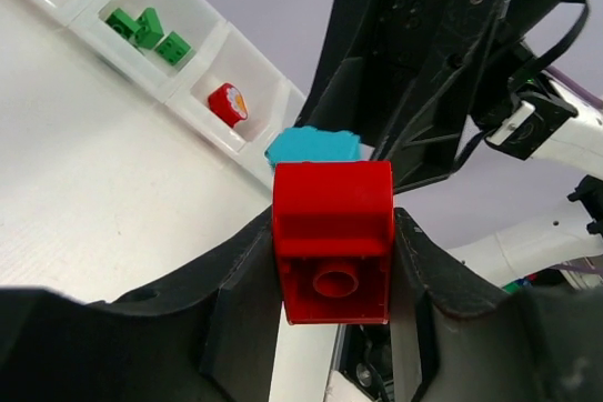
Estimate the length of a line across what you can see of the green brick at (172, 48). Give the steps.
Physical span ≈ 3.7 cm
Edge pixels: (163, 58), (182, 39)
Apparent span = √((182 - 163)² + (58 - 39)²) = 27 px
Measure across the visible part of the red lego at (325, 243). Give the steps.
Physical span ≈ 3.1 cm
Edge pixels: (274, 243), (392, 243)
Apparent span = 392 - 274 = 118 px
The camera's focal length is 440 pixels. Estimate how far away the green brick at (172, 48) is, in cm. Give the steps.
Distance from the camera = focal length · physical span / apparent span = 440 · 3.7 / 27 = 60.3 cm
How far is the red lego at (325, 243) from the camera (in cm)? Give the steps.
Distance from the camera = focal length · physical span / apparent span = 440 · 3.1 / 118 = 11.6 cm
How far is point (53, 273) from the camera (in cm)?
33.1
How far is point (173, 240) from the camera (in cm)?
43.9
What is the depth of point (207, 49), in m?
0.533
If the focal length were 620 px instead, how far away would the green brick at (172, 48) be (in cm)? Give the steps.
Distance from the camera = focal length · physical span / apparent span = 620 · 3.7 / 27 = 85.0 cm
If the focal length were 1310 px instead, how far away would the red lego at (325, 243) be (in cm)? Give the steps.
Distance from the camera = focal length · physical span / apparent span = 1310 · 3.1 / 118 = 34.4 cm
